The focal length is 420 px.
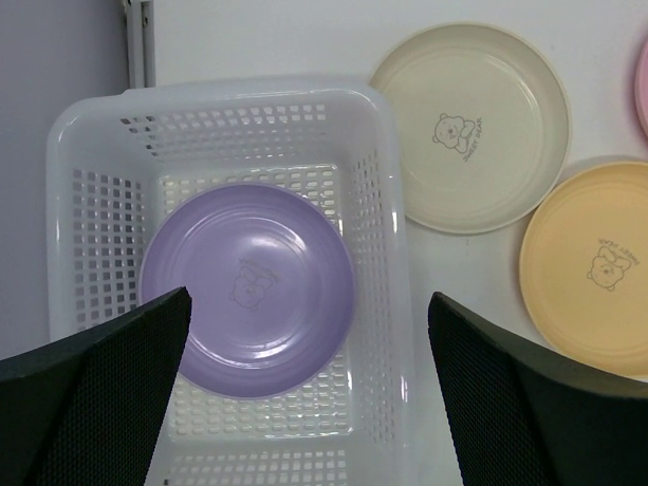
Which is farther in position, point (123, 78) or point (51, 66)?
point (123, 78)

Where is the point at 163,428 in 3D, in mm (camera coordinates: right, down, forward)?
(-157, 181, 399)

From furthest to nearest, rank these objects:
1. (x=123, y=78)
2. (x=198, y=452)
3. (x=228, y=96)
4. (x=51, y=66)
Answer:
(x=123, y=78)
(x=198, y=452)
(x=51, y=66)
(x=228, y=96)

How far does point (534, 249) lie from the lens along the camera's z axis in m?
0.402

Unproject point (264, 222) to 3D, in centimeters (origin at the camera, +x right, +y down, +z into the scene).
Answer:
(-5.7, -2.0, 39.8)

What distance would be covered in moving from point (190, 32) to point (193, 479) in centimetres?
43.0

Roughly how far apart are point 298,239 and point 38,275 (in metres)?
0.212

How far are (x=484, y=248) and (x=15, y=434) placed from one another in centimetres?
39.7

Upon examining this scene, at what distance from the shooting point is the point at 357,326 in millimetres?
391

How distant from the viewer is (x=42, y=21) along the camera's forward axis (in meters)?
0.338

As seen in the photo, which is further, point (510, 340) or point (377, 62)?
point (377, 62)

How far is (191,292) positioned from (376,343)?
18.3 centimetres

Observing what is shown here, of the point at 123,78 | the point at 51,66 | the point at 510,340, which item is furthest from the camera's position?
the point at 123,78

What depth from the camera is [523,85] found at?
40.5 centimetres

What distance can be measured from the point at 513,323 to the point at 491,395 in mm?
346

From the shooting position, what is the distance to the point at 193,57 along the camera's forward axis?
41.8 cm

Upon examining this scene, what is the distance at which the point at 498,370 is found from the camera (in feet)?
0.286

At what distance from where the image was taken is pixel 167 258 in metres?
0.389

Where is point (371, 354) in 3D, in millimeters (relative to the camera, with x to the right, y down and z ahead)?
(41, 97, 359)

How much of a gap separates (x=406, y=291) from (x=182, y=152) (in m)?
0.237

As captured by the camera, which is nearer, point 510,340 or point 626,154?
point 510,340

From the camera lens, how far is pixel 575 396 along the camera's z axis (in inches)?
2.38

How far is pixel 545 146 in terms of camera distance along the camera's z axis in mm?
403
